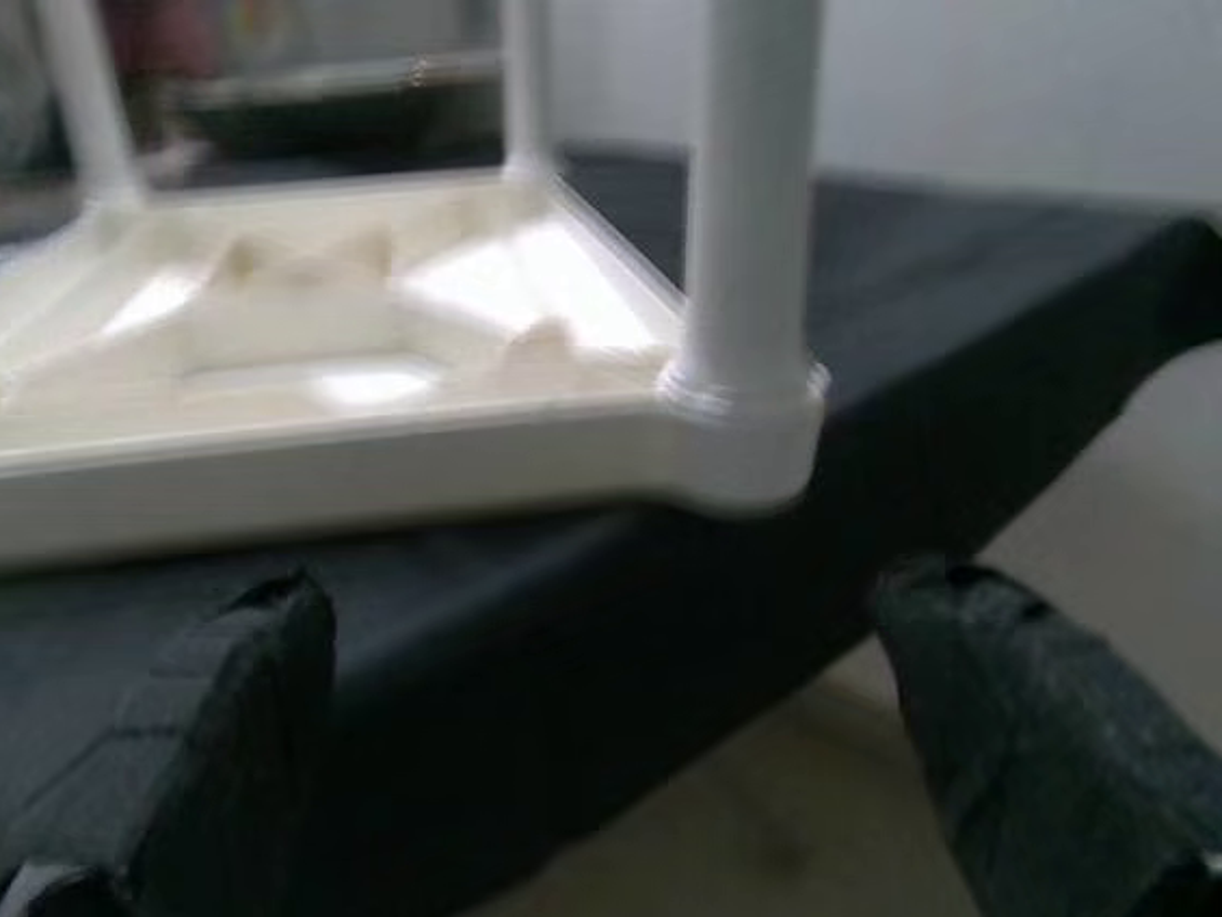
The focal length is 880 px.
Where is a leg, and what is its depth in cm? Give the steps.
Position in the image: (749, 195)
Opposite edges: (688, 195), (809, 200)
Apparent span = sqrt((809 - 688)^2 + (200 - 195)^2) = 121 px
Real span: about 3.1 cm
Distance = focal length * real span / apparent span = 880 * 3.1 / 121 = 22.5 cm
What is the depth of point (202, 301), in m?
0.36
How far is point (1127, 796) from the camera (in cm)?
6.3
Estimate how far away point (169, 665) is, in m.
0.08
